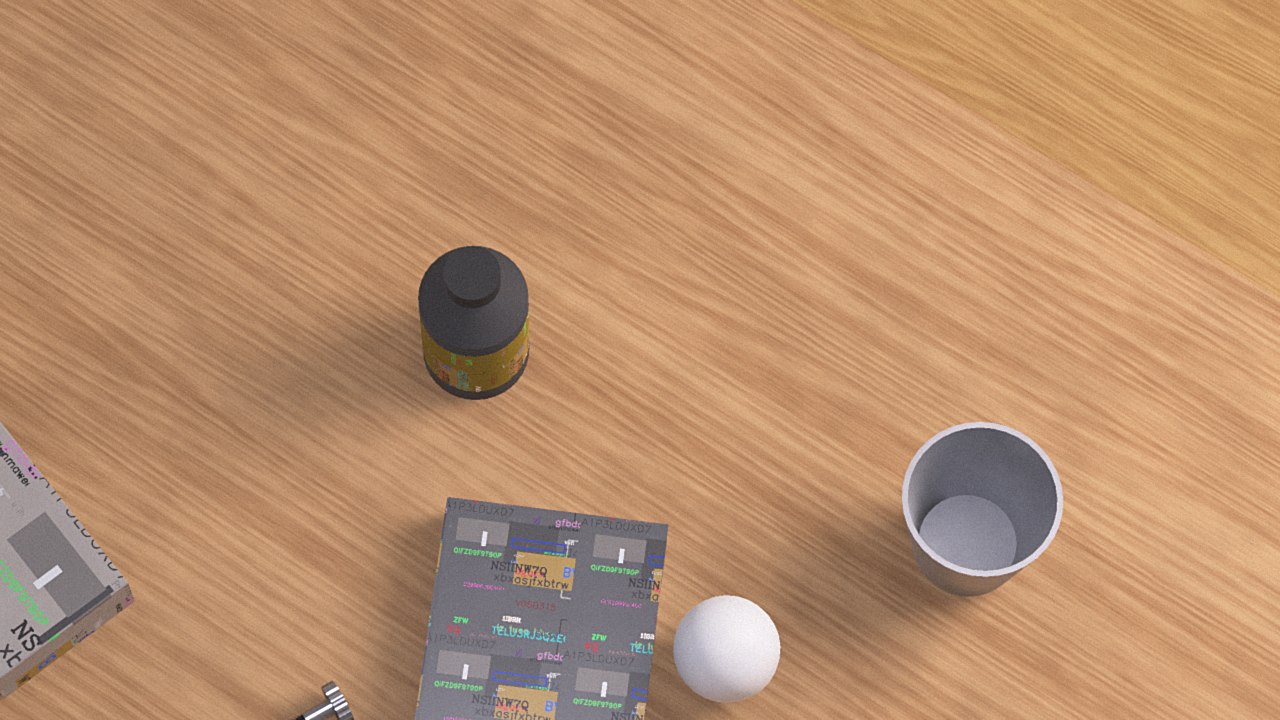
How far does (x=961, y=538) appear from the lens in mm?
2178

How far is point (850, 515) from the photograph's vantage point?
7.168 ft

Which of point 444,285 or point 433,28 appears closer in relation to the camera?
point 444,285

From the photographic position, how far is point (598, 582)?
2.140m

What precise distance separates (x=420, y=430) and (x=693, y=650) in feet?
0.677

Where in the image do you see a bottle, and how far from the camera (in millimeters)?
[474,322], 2111 millimeters

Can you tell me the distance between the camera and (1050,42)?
325.4cm

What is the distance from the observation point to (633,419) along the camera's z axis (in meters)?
2.200

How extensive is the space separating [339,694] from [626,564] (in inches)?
6.59

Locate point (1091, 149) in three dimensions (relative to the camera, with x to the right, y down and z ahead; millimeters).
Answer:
(362, -169, 3225)

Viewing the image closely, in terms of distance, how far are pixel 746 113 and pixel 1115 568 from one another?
33.1 cm

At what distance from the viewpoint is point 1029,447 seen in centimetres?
211.3

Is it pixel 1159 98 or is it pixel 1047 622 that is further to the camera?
pixel 1159 98

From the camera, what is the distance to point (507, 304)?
2.116 meters

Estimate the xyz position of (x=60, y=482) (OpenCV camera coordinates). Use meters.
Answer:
(-0.315, 0.067, 2.181)

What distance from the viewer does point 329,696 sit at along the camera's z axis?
6.961 feet

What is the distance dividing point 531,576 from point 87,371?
0.903 feet

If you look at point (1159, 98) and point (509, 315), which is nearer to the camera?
point (509, 315)

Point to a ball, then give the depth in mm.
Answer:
(726,649), 2101 mm
